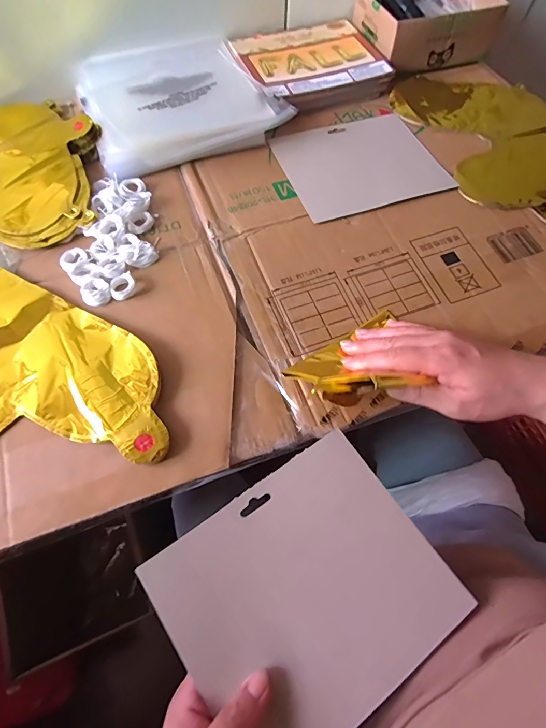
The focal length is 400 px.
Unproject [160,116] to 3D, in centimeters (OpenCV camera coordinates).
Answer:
(-14.5, -31.9, 50.9)

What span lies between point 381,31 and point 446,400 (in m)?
0.585

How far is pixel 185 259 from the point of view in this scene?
43.6 cm

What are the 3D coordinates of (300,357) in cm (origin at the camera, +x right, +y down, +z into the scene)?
(2.7, -0.6, 39.0)

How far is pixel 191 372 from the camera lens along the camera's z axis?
37.5cm

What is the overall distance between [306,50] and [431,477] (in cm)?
64.1

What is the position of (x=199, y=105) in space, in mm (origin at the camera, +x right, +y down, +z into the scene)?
(-98, -343, 524)

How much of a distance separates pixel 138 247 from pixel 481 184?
0.425 meters

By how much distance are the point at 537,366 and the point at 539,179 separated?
0.335 metres

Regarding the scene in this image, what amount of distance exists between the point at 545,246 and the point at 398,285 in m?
0.190

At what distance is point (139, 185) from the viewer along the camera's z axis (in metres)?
0.482

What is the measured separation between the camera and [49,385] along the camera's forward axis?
364 mm

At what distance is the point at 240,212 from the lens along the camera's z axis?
0.468 meters

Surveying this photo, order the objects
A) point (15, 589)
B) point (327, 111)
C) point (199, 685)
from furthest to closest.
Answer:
point (15, 589), point (327, 111), point (199, 685)

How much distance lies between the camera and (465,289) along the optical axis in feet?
1.420

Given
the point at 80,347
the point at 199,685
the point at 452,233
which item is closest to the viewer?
the point at 199,685

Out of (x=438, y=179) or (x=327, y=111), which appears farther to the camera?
(x=327, y=111)

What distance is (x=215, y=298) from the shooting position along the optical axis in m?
0.414

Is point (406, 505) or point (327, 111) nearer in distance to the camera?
point (406, 505)

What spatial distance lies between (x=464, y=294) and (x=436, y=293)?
3.1 cm

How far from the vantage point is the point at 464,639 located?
285 mm

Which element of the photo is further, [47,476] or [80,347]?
[80,347]

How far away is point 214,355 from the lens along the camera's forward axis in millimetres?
384
